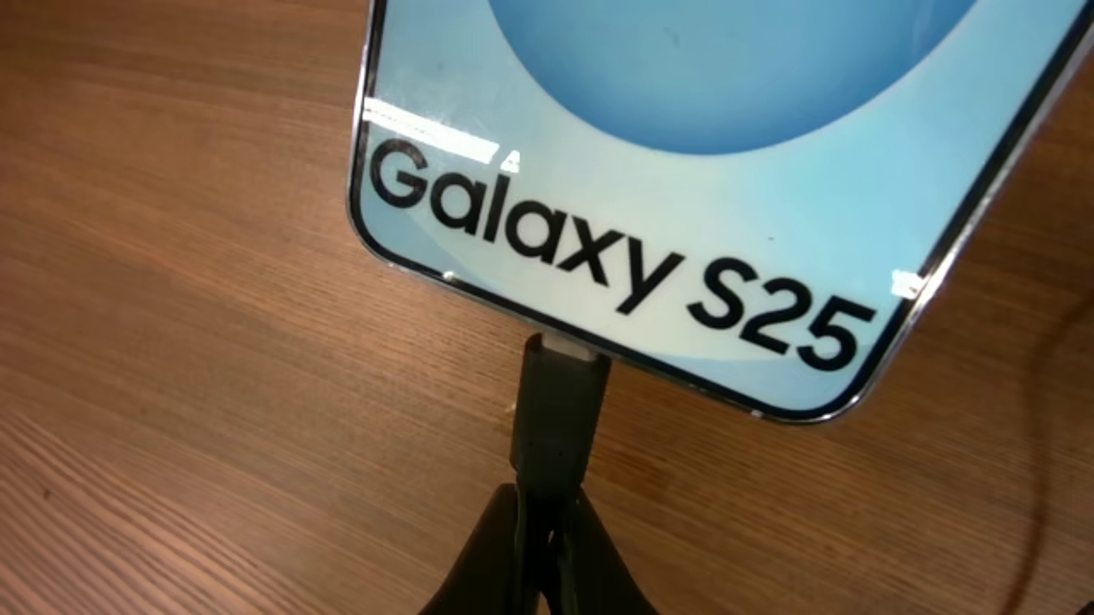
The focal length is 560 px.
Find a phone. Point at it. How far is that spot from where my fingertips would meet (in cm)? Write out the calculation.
Where the fingertips would meet: at (540, 509), depth ≈ 9.5 cm
Phone: at (693, 176), depth ≈ 6.1 cm
Forward = object depth - fingertip depth = 6.1 - 9.5 = -3.4 cm
Right of the fingertips ≈ 1.7 cm
Down from the fingertips ≈ -4.9 cm
Distance = sqrt(forward^2 + right^2 + down^2) = sqrt((-3.4)^2 + 1.7^2 + (-4.9)^2) = 6.2 cm
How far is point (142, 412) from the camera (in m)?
0.338
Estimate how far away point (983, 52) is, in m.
0.051
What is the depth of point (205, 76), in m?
0.385
